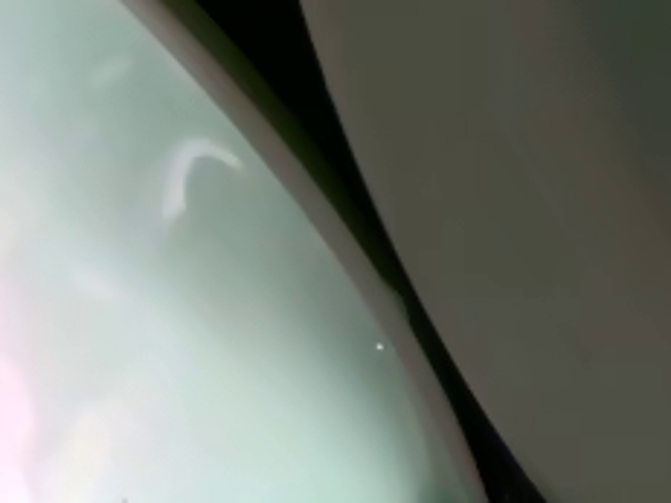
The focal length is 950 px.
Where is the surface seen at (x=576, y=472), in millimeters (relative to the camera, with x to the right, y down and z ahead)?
(19, 18, 74)

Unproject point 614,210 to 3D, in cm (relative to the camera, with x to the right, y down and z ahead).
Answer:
(2.1, -0.3, 6.8)

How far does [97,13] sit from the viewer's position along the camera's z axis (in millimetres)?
82

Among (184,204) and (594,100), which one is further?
(184,204)

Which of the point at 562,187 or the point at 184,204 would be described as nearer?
the point at 562,187

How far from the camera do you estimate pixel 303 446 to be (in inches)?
3.81

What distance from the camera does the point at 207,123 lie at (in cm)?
8.4

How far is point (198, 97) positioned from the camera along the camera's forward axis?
0.273 ft

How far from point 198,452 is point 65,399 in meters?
0.01

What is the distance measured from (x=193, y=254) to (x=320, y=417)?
0.79 inches

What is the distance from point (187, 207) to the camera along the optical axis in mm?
89

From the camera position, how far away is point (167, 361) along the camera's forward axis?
0.10 meters

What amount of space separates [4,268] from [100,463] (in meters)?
0.02

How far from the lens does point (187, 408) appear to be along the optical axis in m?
0.10

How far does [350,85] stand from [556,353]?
25 millimetres

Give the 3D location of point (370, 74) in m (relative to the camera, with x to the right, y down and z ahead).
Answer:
(0.003, -0.012, 0.067)

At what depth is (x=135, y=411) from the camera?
0.10 metres

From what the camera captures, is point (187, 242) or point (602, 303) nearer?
point (602, 303)

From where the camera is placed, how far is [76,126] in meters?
0.09

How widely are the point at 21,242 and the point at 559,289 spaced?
5.5 cm

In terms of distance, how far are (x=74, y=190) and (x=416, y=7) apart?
42 millimetres
